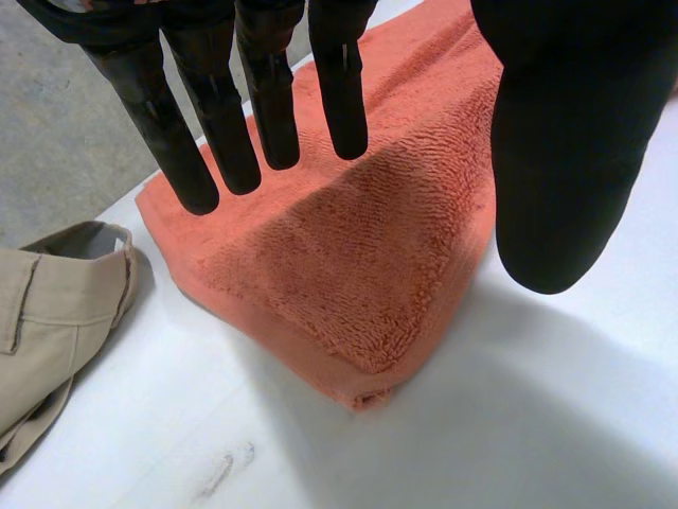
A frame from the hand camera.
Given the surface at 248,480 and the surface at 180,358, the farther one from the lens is the surface at 180,358.
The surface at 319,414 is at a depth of 5.9 inches.
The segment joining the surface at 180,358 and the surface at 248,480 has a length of 3.3 inches.
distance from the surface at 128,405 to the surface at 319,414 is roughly 4.2 inches
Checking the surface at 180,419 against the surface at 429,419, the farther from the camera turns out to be the surface at 180,419.
